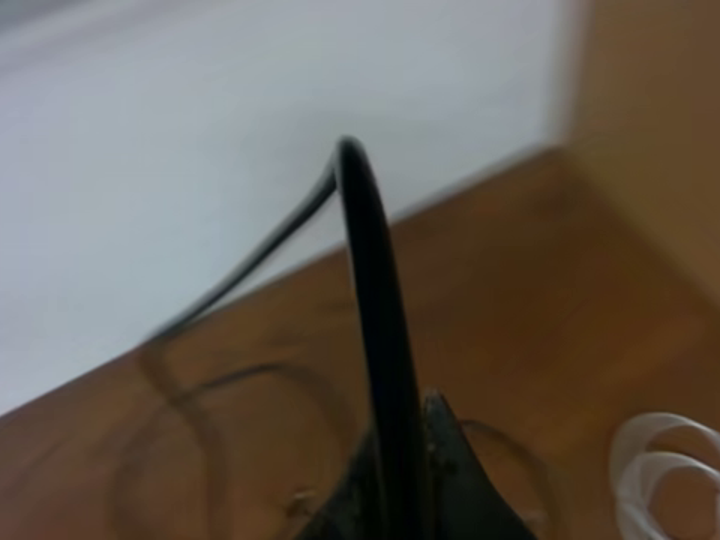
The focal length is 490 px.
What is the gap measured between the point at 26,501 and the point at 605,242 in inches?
29.34

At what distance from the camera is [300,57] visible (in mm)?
435

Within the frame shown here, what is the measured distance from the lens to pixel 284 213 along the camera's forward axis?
564 millimetres

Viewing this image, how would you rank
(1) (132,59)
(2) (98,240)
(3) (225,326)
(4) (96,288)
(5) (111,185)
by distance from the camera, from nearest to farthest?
(1) (132,59) < (5) (111,185) < (2) (98,240) < (4) (96,288) < (3) (225,326)

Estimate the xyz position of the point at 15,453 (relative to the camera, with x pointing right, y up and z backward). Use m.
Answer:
(-0.400, -0.215, -0.599)

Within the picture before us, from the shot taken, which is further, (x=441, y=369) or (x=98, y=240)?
(x=441, y=369)

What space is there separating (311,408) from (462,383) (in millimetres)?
175

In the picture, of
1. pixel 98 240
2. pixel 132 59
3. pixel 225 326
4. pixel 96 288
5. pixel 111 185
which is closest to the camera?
pixel 132 59

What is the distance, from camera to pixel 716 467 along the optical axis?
45.0cm

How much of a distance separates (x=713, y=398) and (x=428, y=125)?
42.9 centimetres

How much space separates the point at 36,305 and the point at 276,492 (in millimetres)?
309

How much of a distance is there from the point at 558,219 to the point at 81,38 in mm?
551

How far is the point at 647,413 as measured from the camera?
0.49 meters

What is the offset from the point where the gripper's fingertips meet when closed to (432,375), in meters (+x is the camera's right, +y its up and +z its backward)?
(0.077, -0.087, -0.461)

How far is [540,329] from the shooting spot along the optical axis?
1.838 ft

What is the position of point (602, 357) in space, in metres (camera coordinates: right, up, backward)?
(0.274, -0.099, -0.529)

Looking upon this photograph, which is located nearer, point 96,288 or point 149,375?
point 96,288

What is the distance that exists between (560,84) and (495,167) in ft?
0.44

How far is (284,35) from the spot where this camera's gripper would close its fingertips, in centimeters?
40.1

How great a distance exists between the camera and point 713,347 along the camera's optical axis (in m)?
0.51

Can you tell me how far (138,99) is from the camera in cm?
40.5

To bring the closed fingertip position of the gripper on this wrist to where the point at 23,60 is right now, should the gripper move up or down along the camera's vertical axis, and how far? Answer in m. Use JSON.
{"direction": "up", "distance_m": 0.181}

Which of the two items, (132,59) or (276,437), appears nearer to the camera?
(132,59)

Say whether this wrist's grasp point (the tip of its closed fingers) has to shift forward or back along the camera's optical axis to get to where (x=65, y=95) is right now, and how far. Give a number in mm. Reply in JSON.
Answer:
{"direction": "forward", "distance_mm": 287}

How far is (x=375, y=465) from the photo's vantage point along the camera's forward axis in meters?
0.07

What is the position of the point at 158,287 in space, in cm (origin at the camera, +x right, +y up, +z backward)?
(-22.5, -1.9, -56.6)

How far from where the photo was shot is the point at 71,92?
0.38 m
